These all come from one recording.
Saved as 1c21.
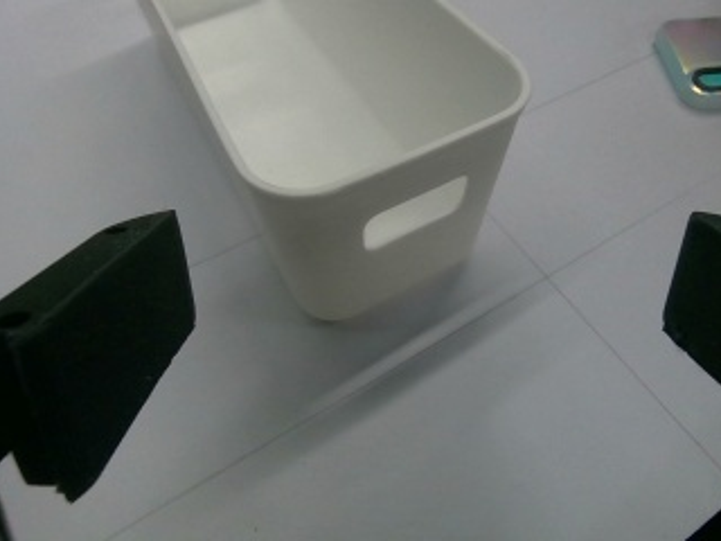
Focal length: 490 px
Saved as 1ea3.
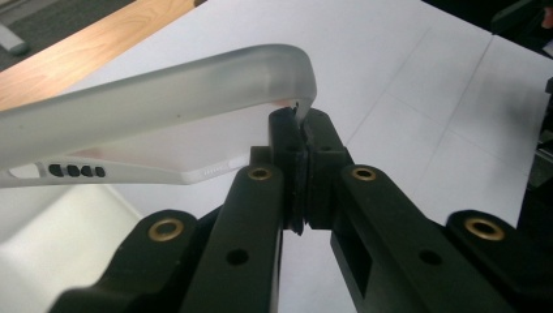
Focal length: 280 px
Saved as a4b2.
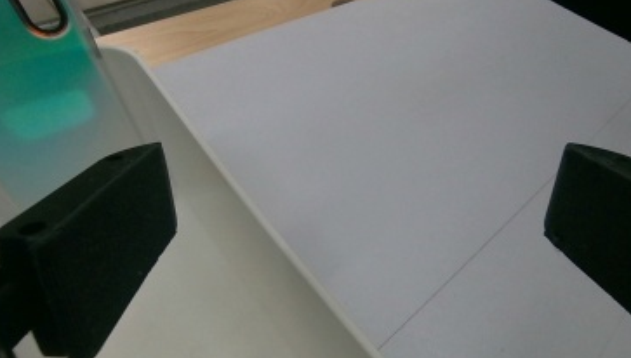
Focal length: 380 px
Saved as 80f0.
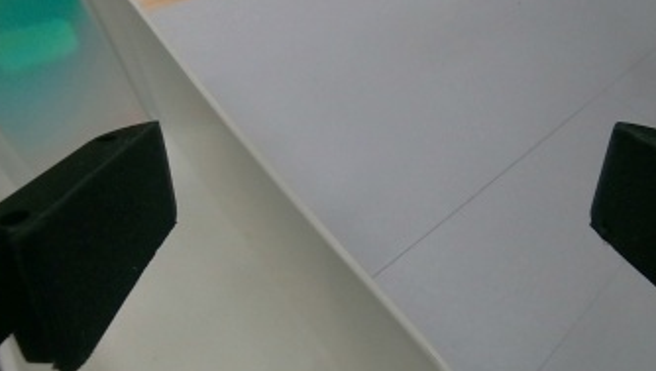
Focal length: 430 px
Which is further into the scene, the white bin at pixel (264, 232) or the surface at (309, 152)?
That's the surface at (309, 152).
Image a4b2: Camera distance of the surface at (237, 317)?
Depth: 21.6 cm.
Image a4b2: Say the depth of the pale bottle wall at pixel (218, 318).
The depth is 21.5 cm.
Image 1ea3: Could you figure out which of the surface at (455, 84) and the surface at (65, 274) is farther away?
The surface at (455, 84).
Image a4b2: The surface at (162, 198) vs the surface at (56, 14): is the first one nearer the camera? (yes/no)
Yes.
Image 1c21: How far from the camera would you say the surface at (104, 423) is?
Depth: 7.1 cm.
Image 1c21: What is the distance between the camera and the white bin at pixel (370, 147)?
27.1 cm or so.
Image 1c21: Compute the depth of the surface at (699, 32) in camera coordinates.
The surface at (699, 32) sits about 30.0 cm away.
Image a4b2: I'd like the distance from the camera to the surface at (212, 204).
It's 20.3 cm away.
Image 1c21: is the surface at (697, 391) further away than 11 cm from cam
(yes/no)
Yes.
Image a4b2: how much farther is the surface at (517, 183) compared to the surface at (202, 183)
Roughly 10.1 cm.
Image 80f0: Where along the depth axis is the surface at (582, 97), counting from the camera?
I'd say 34.6 cm.
